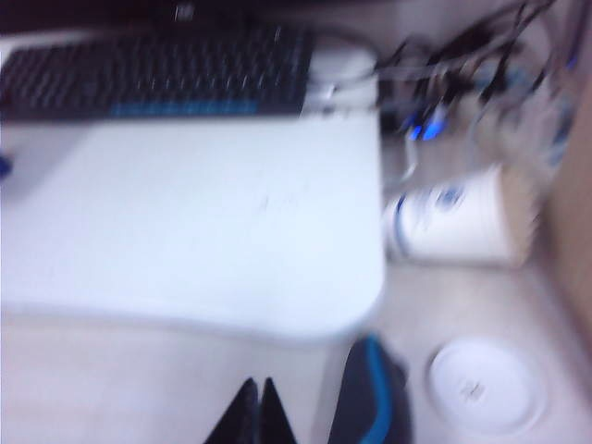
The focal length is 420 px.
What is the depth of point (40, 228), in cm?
37.8
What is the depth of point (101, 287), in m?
0.32
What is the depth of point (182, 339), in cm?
33.7
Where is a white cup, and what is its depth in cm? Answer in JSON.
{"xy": [454, 222], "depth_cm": 30.8}
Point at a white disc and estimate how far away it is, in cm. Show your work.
Location: (485, 374)
Opposite edges: (428, 389), (544, 383)
Apparent span = √((544 − 428)² + (389 − 383)²) = 116 px
Actual span ≈ 7.6 cm
Depth = focal length × actual span ÷ apparent span = 420 × 7.6 ÷ 116 = 27.5 cm
